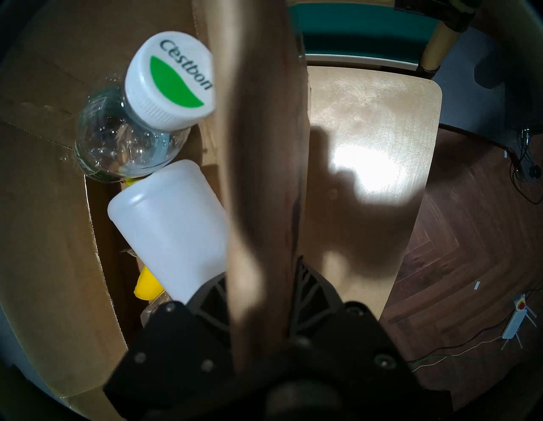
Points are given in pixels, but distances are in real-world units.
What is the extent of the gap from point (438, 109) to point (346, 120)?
0.418 ft

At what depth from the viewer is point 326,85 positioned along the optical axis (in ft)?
0.931

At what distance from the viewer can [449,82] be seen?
0.681 m

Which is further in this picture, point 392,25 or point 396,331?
point 396,331

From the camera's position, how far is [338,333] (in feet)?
0.214

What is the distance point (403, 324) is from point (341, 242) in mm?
1108

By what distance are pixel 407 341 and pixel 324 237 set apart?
1221mm

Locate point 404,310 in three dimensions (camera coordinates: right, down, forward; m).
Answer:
(0.726, 0.537, 1.012)

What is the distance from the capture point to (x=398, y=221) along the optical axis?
0.931ft

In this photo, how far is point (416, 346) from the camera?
1.014m

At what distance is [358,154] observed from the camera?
28.7cm

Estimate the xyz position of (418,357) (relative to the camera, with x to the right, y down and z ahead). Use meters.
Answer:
(0.886, 0.874, 1.017)

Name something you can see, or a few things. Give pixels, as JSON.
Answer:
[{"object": "clear water bottle", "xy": [170, 79]}, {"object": "white plastic bottle", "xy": [170, 234]}]

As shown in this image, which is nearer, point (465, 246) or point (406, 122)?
point (406, 122)

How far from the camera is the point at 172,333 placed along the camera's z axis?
6.3 centimetres

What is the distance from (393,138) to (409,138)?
0.071 ft

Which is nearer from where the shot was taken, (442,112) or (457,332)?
(442,112)

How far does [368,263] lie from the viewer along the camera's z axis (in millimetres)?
309
